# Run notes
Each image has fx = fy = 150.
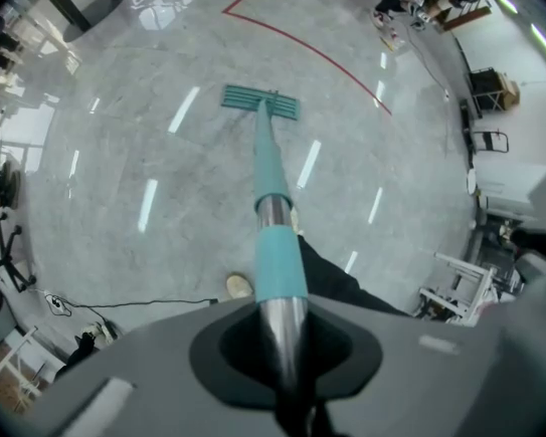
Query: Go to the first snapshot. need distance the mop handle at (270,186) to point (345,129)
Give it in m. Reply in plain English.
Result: Close to 0.811 m.
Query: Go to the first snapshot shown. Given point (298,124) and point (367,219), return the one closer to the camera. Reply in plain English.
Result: That would be point (298,124).
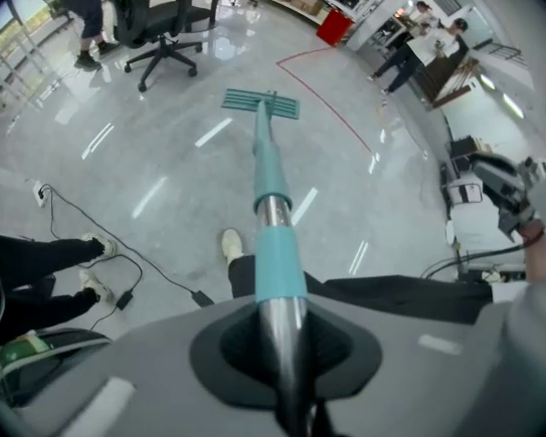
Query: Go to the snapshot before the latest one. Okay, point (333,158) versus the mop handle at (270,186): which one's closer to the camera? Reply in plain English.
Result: Pretty sure it's the mop handle at (270,186).
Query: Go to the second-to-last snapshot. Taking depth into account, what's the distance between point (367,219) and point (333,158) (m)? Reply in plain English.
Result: I'd say 0.423 m.
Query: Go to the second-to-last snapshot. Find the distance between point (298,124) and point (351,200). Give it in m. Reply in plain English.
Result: Looks like 0.472 m.
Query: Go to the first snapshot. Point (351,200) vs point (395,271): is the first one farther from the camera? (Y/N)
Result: N
